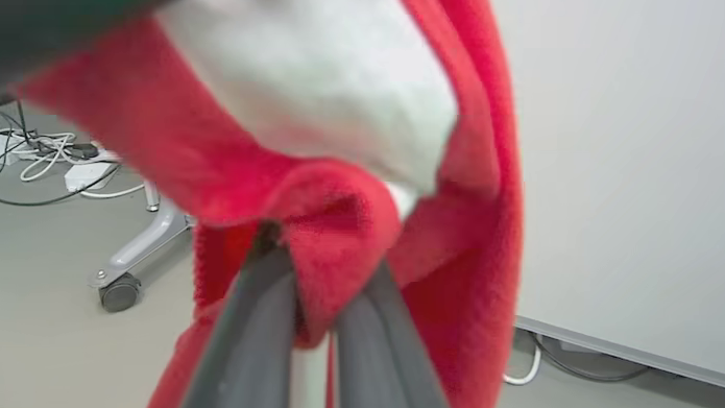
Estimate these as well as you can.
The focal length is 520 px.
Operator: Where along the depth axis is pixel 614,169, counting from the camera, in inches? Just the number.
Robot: 23.0
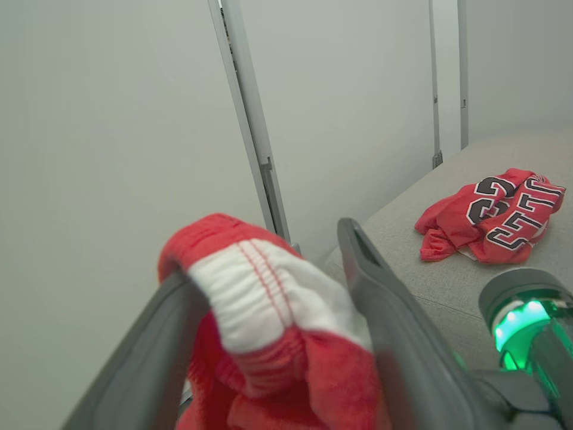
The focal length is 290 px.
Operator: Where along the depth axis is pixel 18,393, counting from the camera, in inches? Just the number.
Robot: 18.0
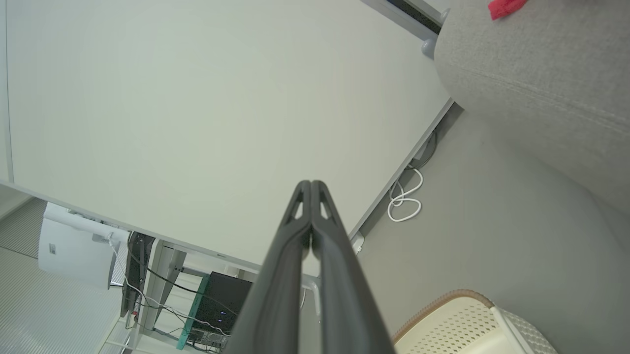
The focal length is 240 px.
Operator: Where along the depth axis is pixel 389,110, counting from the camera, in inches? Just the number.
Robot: 28.0
